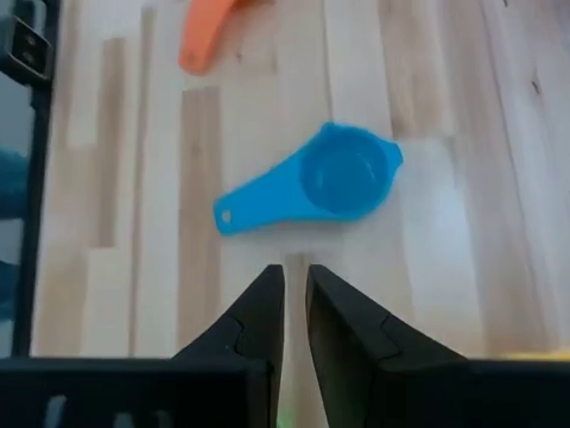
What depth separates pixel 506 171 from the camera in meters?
0.283

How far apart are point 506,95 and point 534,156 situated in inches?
1.97

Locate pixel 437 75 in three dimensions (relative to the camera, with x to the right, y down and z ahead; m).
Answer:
(0.119, -0.108, 0.307)

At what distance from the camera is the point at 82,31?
0.385m

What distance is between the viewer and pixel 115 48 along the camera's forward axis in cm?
37.3

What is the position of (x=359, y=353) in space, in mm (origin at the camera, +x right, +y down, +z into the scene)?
(13, 24, 66)

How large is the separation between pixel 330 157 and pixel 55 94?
29.2 centimetres

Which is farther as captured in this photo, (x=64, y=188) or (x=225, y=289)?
(x=64, y=188)

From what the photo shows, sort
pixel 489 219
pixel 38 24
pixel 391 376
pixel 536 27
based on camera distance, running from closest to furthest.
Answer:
pixel 391 376
pixel 489 219
pixel 536 27
pixel 38 24

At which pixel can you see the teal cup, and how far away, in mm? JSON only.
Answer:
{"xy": [331, 184], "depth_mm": 298}

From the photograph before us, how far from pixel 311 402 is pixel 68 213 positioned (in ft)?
0.881

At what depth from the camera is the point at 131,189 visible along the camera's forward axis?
1.105ft

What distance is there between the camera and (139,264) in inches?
12.63

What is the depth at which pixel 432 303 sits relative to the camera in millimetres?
274

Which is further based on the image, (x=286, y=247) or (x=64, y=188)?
(x=64, y=188)

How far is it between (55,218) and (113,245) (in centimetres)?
7.0

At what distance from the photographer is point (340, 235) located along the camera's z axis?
0.968ft

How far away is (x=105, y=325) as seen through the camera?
0.315 meters
